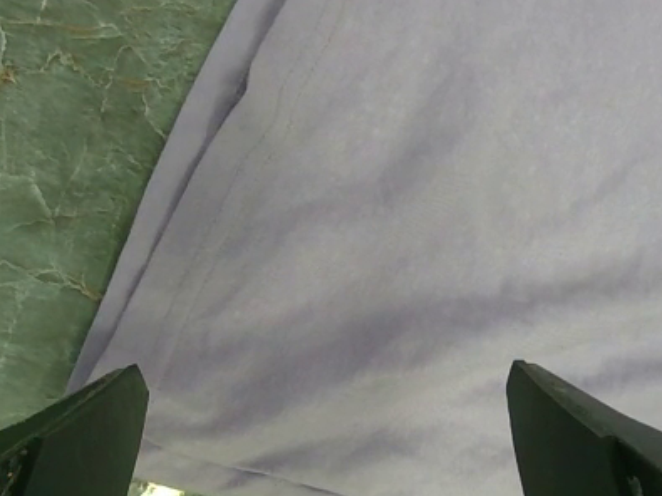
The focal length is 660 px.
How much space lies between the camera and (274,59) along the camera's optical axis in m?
0.229

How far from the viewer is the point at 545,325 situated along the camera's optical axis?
0.280 meters

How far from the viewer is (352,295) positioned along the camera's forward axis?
244 millimetres

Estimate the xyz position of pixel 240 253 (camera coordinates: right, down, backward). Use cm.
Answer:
(-3.1, 0.2, -22.7)

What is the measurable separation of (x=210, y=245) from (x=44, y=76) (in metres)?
0.071

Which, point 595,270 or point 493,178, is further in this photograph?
point 595,270

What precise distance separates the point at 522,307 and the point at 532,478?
0.153 m

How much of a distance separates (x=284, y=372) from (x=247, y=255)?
44mm

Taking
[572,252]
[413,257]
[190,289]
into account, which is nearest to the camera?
[190,289]

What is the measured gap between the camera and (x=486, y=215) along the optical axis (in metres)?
0.267

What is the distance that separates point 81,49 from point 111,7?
0.016 m

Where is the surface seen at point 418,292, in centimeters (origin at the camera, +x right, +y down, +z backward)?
(3.4, 1.7, -25.5)

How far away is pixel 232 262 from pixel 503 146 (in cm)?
12.1

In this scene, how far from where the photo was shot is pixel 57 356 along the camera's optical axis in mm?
205

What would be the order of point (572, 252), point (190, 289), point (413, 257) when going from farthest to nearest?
point (572, 252) → point (413, 257) → point (190, 289)

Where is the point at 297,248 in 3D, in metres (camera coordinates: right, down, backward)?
(-0.012, 0.001, -0.235)

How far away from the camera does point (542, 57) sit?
27.5cm

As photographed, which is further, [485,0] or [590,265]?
[590,265]

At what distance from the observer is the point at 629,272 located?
300mm

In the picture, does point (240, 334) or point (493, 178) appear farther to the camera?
point (493, 178)

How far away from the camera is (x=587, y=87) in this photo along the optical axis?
0.937 ft

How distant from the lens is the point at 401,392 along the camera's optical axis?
0.253 metres

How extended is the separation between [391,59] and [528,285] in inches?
4.28
